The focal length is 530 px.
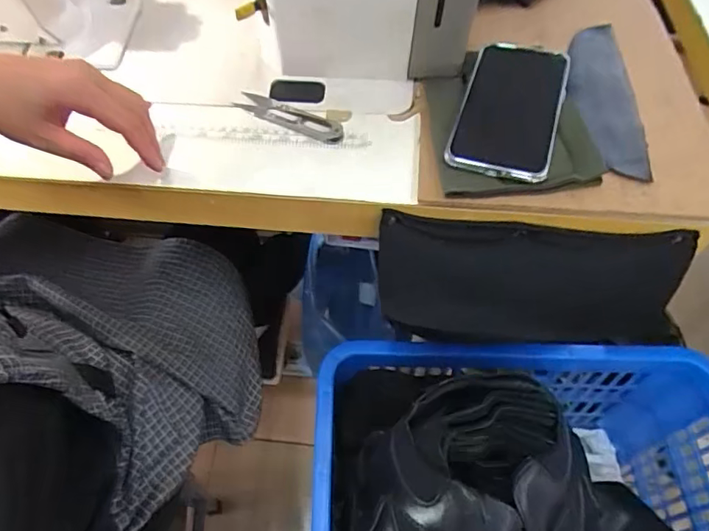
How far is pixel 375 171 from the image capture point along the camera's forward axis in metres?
0.487

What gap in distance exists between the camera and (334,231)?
0.470m

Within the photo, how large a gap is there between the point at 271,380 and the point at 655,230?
0.829 metres

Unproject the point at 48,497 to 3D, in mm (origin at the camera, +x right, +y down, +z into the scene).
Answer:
(-166, 126, 274)

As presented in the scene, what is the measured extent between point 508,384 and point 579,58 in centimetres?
31.9

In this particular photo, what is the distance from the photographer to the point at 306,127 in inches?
19.09

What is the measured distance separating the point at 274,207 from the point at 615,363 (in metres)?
0.398

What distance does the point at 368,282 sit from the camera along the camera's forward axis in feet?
2.206

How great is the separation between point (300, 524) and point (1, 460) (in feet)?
2.942

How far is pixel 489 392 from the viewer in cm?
42.9

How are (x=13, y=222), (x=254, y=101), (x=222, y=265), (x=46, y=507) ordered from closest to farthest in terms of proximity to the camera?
(x=46, y=507), (x=254, y=101), (x=222, y=265), (x=13, y=222)

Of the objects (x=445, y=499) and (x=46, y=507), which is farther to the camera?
(x=445, y=499)

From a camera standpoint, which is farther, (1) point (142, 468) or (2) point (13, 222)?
(2) point (13, 222)

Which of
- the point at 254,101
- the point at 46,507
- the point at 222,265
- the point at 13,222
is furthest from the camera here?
the point at 13,222

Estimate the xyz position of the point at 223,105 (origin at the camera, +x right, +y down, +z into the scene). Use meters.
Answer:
(-0.131, -0.159, 0.516)

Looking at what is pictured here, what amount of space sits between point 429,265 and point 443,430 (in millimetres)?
135

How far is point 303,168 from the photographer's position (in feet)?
1.586

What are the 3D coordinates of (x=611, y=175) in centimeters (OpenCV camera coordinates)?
(20.0, -7.1, 43.1)

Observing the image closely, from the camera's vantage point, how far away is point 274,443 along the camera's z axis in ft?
3.559

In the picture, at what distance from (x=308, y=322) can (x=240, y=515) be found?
1.856 feet

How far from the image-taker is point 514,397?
432 millimetres

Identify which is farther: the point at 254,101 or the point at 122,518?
the point at 254,101

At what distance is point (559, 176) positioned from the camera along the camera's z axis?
42.5 cm
